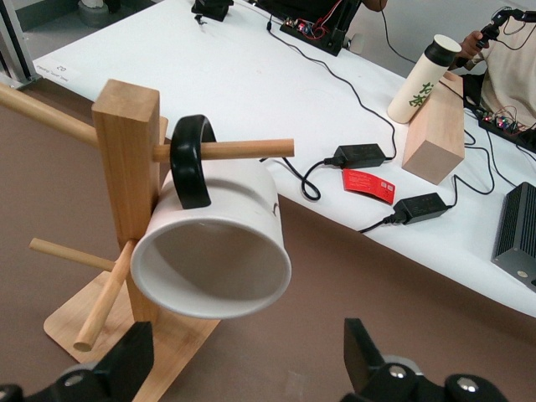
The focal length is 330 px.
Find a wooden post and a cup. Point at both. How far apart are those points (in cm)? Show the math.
Wooden post: at (126, 109), depth ~ 15.2 cm
Cup: at (213, 261), depth ~ 24.2 cm
Offset in the image plane ~ 9.1 cm
Depth offset = 24.2 - 15.2 = 9.0 cm
Straight-line distance = sqrt(offset in the image plane**2 + depth offset**2) = sqrt(9.1**2 + 9.0**2) = 12.8 cm
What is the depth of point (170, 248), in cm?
23.2
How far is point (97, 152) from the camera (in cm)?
54.0
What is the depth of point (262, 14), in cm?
103.1
